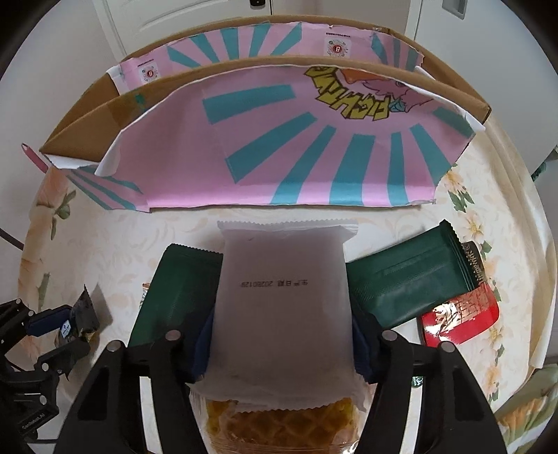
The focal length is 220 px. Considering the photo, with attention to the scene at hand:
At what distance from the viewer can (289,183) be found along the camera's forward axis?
0.134 metres

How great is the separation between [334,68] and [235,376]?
0.415 ft

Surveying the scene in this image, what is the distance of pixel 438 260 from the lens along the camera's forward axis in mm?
107

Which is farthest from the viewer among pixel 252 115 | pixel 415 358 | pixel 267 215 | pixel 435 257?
pixel 267 215

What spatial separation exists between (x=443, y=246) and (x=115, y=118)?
0.206 metres

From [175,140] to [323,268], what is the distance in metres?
0.096

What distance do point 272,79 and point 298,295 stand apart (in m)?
0.089

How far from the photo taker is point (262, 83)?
69 mm

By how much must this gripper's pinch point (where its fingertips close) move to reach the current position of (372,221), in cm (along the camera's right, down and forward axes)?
(6.6, -4.9, 1.4)

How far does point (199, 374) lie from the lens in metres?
0.065

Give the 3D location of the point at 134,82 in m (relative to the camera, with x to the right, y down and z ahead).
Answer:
(-0.179, -0.192, 0.164)

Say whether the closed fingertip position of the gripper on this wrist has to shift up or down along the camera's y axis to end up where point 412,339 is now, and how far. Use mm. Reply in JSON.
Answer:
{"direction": "down", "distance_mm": 29}

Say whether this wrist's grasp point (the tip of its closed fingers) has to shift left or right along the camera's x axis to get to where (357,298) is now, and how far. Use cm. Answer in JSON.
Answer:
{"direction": "right", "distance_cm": 4.6}

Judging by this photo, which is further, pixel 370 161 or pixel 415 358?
pixel 370 161

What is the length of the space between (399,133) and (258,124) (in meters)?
0.072

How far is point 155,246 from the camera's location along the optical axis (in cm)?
14.6

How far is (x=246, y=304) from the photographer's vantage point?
0.287ft

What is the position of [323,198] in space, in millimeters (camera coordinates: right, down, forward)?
(30, -27, 141)

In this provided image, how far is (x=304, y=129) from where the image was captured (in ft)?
0.305

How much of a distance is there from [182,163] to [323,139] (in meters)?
0.080

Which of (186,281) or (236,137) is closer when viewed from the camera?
(236,137)

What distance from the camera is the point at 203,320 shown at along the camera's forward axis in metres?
0.084

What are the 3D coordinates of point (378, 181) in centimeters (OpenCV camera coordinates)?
(6.6, -3.8, 12.7)

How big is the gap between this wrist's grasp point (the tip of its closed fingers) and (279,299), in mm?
44

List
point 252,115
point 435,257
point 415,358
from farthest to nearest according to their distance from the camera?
point 435,257 → point 252,115 → point 415,358

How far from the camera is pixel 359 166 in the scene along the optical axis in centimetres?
11.6
